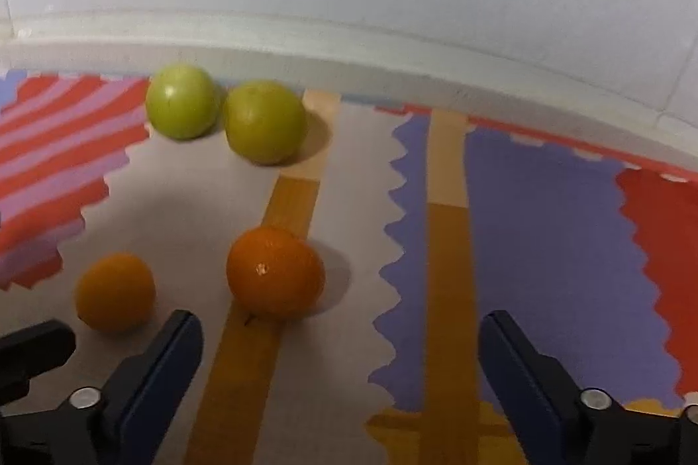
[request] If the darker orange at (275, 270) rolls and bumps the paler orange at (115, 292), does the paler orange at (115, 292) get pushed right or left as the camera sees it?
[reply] left
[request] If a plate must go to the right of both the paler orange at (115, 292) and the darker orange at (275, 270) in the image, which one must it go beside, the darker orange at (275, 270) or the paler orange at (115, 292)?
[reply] the darker orange
